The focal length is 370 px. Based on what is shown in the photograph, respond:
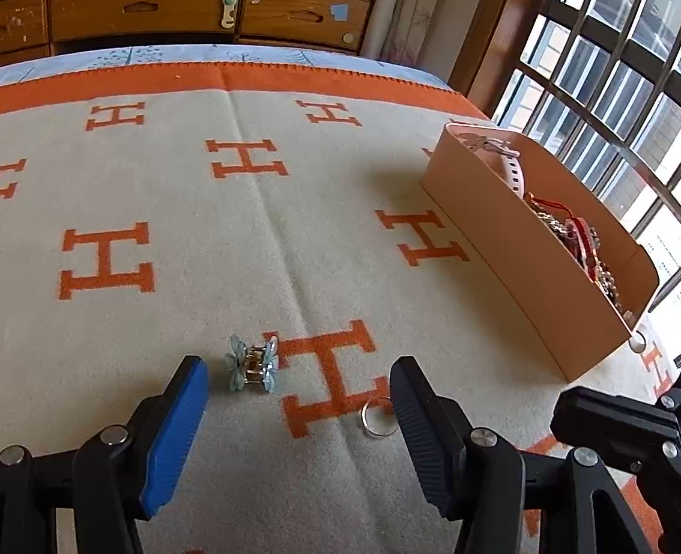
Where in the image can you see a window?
(657, 44)

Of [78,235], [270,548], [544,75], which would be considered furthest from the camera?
[544,75]

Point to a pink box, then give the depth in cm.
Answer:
(506, 253), 20.4 cm

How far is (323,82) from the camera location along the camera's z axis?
1.104 feet

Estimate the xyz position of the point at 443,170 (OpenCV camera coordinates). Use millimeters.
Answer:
(69, -69, 231)

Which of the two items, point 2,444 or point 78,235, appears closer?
point 2,444

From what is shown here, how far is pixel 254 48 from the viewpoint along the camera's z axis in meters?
0.381

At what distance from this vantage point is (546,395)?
0.165 meters

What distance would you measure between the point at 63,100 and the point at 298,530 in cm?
34.1

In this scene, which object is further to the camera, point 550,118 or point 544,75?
point 550,118

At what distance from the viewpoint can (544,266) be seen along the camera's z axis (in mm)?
182

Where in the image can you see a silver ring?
[378, 416]

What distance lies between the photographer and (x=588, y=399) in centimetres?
10.5

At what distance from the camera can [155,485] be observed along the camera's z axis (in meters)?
0.061

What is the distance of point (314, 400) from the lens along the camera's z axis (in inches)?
5.28

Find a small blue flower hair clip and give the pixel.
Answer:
(251, 365)

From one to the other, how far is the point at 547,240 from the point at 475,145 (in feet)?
0.274

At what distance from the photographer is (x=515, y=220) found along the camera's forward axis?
0.632 feet

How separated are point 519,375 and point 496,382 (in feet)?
0.059

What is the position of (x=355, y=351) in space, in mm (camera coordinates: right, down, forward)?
(6, 31, 153)

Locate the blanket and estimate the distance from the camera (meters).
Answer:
(116, 176), 0.179 meters

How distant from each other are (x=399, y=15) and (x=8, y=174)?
0.977 metres
